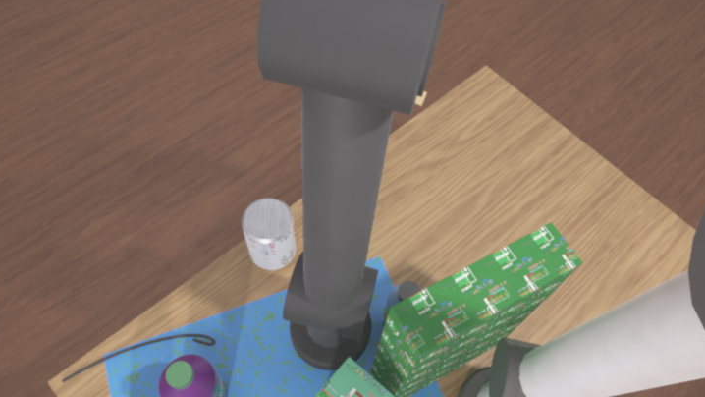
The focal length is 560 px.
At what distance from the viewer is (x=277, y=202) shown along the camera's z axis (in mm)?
832

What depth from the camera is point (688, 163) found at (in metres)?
1.839

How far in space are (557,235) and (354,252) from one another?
22.1 cm

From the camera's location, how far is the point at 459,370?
833 millimetres

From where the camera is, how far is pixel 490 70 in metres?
1.128

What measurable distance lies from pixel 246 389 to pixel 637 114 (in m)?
1.700

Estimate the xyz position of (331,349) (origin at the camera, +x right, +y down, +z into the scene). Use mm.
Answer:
(-30, 215, 805)

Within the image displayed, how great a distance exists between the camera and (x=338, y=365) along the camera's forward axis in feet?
2.619

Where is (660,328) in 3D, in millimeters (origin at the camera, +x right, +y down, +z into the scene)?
(188, 79, 340)

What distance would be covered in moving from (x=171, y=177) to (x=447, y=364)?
49.03 inches

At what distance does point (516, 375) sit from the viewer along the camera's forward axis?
0.604m

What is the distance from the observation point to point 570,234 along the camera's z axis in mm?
953

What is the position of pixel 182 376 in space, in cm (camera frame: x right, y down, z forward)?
(-20.0, 20.9, 66.7)

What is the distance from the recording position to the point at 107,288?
5.072ft

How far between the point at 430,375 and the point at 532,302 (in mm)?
174

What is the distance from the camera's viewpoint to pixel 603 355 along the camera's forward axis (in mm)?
415
